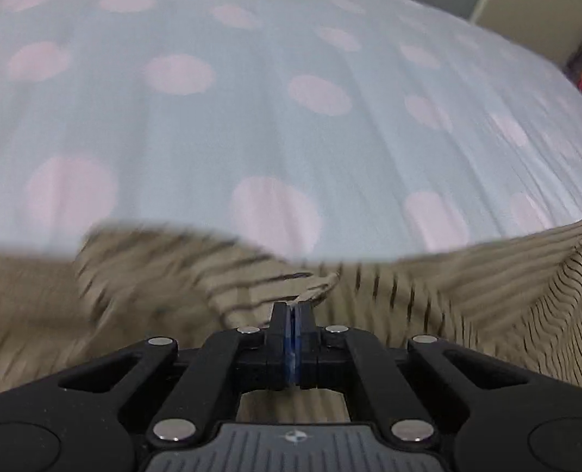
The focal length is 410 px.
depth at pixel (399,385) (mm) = 74
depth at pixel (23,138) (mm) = 248
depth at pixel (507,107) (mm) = 541
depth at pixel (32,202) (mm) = 221
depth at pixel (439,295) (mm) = 263
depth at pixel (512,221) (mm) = 352
